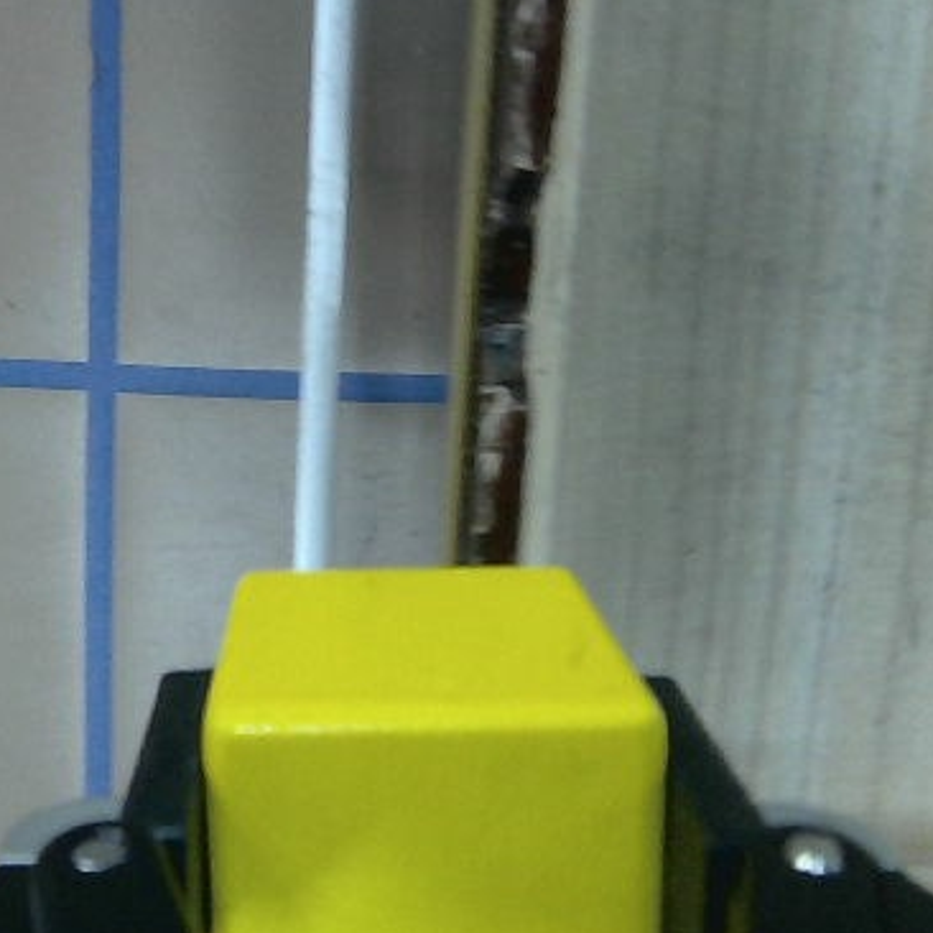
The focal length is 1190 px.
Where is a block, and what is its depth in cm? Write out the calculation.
Pixel: (434, 740)
Edges: (205, 768), (661, 768)
Size in pixels = 661 - 205 = 456 px
Real size ≈ 5.0 cm
Distance = focal length * real size / size in pixels = 1190 * 5.0 / 456 = 13.0 cm
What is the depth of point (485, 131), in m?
0.21
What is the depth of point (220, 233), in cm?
39.7
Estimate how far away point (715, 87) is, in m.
0.26
